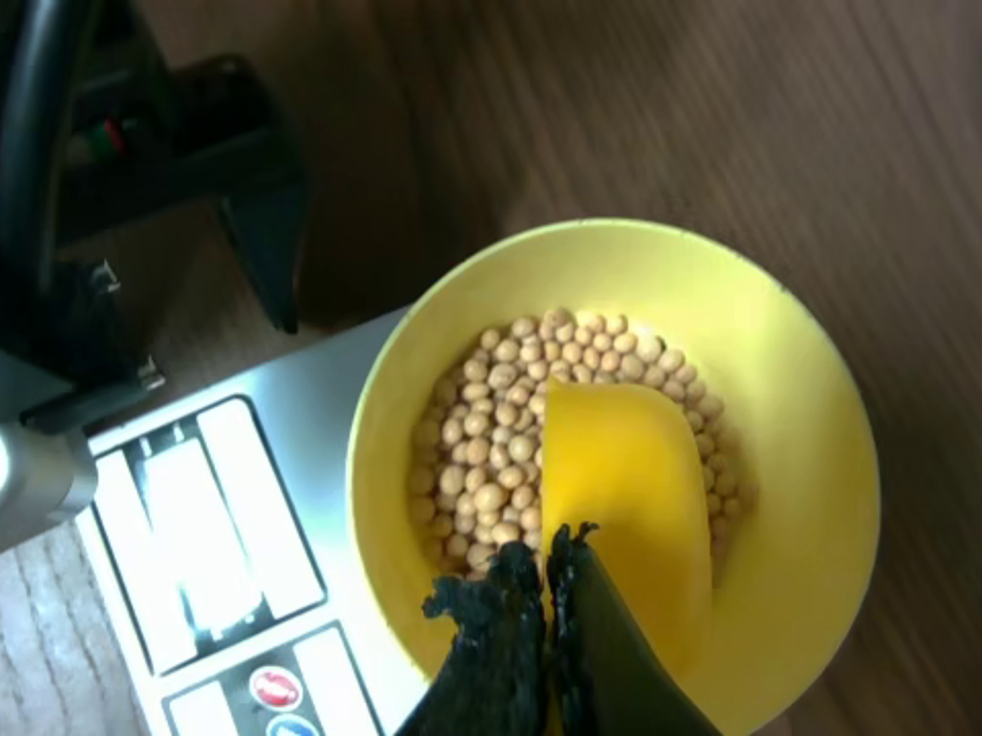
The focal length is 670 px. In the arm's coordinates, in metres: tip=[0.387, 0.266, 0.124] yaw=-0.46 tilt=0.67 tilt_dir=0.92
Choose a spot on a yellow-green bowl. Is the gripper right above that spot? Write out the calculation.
Yellow-green bowl: at (627, 266)
Spot straight below the gripper: (522, 608)
Offset right in the picture ~ 0.034 m
Offset up in the picture ~ 0.075 m
Picture right, in the arm's axes = (cos(yaw), sin(yaw)) = (cos(-0.46), sin(-0.46)) = (0.896, -0.444)
Picture up, in the arm's axes = (-sin(yaw), cos(yaw)) = (0.444, 0.896)
Move = offset right * picture right + offset up * picture up = 0.034 * (0.896, -0.444) + 0.075 * (0.444, 0.896) = (0.064, 0.052) m
Goal = tip + move = (0.387, 0.266) + (0.064, 0.052) = (0.451, 0.318) m
Length of the move = sqrt(0.064**2 + 0.052**2) = 0.082 m
Lined up (within 0.02 m)? 0.082 >= 0.02, so no
